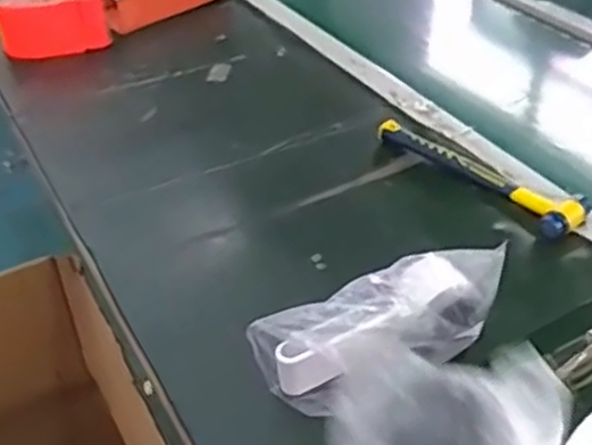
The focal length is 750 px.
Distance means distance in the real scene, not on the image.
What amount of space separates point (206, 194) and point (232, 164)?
5.3 cm

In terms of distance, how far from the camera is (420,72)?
2.179 metres

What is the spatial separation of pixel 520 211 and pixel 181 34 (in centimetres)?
60.6

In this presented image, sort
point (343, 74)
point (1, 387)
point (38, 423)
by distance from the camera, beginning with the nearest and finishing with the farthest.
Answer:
point (1, 387)
point (343, 74)
point (38, 423)

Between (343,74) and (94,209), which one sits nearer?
(94,209)

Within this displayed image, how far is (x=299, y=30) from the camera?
1117 millimetres

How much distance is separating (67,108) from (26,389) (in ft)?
1.107

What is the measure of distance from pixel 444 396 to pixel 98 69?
840 millimetres

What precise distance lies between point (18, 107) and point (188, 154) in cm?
27.1

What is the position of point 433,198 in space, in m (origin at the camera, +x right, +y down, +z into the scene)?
(0.138, -0.024, 0.753)

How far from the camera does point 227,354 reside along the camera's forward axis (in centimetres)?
73.9

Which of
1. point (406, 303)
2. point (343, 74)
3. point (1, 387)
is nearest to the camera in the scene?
point (406, 303)

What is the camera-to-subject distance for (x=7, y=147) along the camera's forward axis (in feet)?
7.192

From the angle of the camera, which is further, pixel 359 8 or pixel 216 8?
pixel 359 8

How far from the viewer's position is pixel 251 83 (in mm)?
966

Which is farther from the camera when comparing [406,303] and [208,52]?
[208,52]

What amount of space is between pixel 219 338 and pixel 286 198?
155 mm

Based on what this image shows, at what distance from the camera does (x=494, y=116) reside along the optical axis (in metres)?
2.634

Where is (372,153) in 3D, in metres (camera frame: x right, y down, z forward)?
(0.084, -0.076, 0.827)

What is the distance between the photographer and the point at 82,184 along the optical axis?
783mm

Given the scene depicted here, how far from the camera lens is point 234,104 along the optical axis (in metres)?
0.923

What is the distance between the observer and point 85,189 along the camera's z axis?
0.781m

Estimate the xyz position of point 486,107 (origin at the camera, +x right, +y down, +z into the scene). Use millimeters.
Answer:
(658, -395, 2578)
